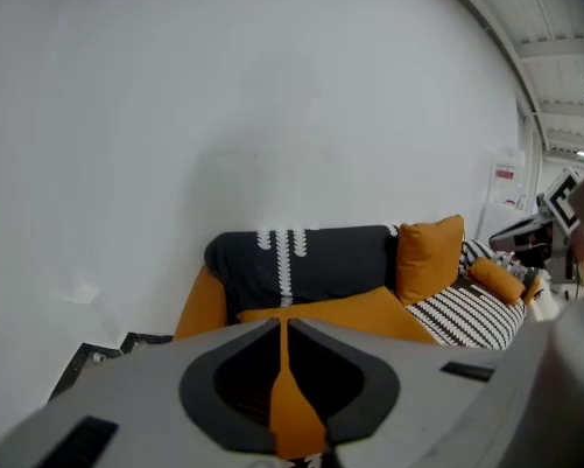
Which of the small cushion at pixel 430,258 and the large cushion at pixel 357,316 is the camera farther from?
small cushion
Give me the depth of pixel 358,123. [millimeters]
611
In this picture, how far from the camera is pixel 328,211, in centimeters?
69.1
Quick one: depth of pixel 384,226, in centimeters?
77.8
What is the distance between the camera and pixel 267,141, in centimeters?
54.7
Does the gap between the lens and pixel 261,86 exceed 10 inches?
yes
